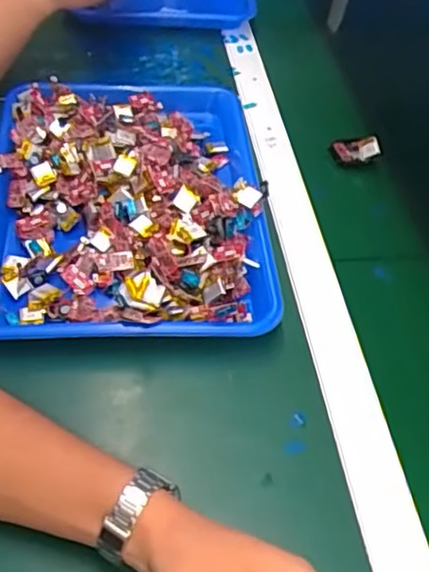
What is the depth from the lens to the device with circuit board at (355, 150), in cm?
67.8
